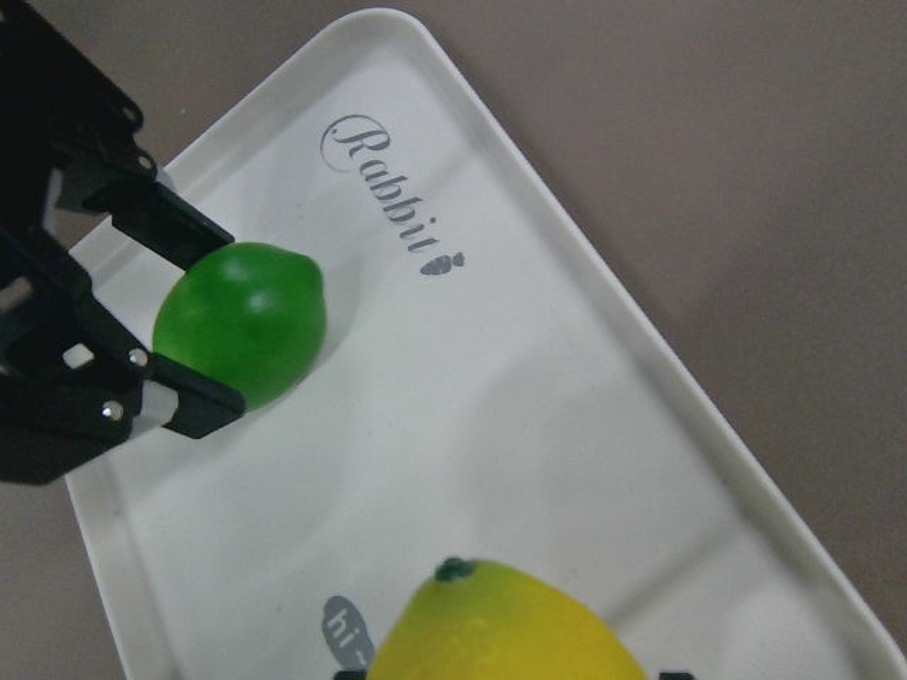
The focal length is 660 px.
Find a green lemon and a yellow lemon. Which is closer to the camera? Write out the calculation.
Green lemon: at (244, 318), depth ≈ 21.1 cm
Yellow lemon: at (479, 622), depth ≈ 16.2 cm
Comparison: 16.2 < 21.1
Closer to the camera: yellow lemon
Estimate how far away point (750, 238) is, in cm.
20.1
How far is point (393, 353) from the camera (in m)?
0.237
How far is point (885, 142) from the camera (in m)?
0.193
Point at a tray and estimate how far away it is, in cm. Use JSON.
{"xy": [492, 407], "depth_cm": 21.9}
